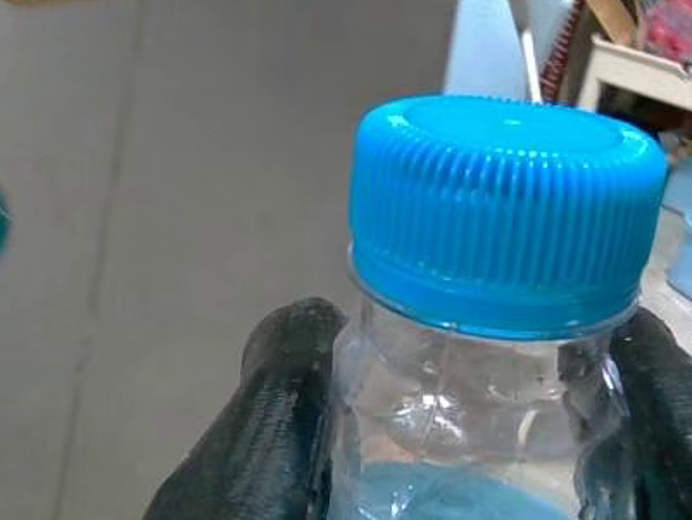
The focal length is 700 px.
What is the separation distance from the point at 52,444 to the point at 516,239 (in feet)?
1.28

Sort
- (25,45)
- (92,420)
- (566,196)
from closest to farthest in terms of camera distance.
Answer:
(566,196) < (25,45) < (92,420)

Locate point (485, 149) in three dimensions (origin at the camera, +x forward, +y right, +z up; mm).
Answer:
(59, 12, 9)

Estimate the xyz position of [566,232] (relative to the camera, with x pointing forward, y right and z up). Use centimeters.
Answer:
(5.9, 1.9, 0.2)

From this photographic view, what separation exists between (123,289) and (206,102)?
108 mm

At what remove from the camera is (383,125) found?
0.217 feet

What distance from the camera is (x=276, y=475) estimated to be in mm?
64

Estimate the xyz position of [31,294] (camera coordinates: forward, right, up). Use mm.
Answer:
(338, -147, -17)

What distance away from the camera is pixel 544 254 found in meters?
0.06

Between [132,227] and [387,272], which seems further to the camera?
[132,227]

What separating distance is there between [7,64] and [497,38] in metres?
0.78

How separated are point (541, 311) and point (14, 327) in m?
0.33

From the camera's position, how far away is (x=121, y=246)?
0.37 m

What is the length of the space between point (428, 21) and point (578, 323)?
0.48 m

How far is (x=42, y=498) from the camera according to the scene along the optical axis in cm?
40.3

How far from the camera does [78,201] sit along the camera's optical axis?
0.34m

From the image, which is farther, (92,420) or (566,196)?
(92,420)

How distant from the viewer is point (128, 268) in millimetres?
378

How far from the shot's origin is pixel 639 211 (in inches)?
2.49

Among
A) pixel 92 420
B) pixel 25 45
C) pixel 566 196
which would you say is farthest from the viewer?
pixel 92 420

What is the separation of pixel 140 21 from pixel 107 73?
27 millimetres

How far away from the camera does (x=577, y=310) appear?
0.06 metres
